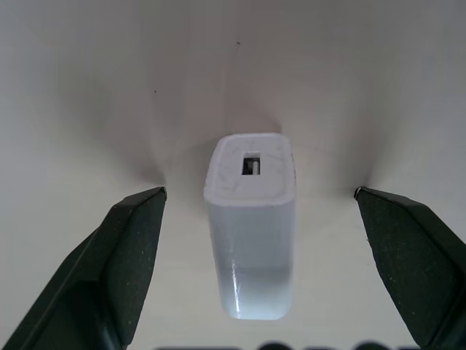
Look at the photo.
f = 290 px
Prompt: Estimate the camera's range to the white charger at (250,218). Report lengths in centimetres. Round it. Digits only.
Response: 7

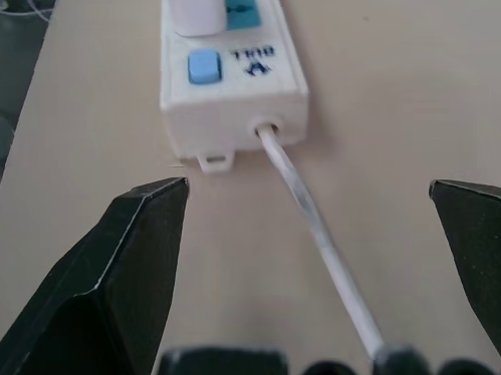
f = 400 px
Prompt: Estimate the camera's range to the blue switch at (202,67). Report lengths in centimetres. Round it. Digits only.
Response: 16

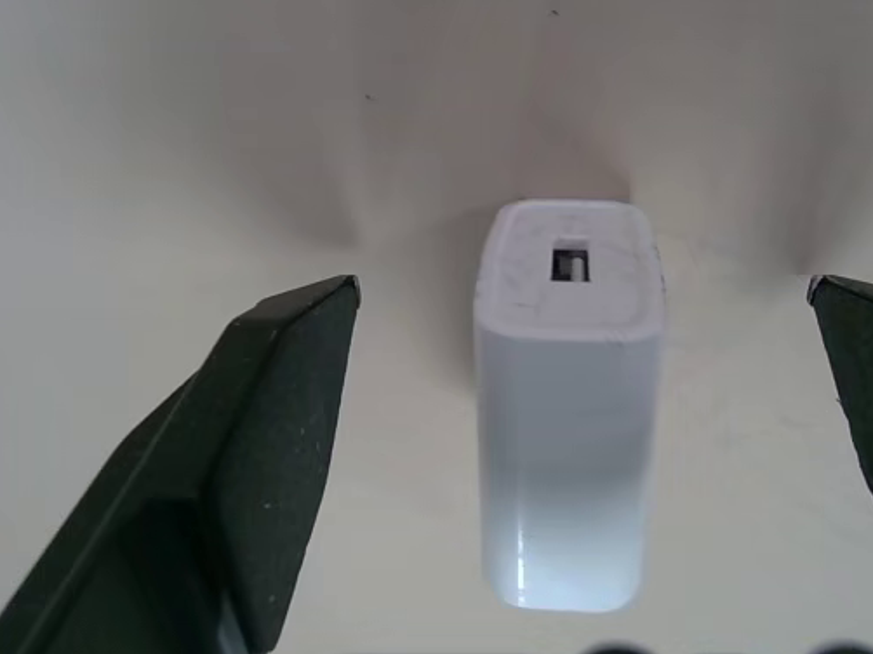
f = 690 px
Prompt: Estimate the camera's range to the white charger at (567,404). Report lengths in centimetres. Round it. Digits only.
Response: 8

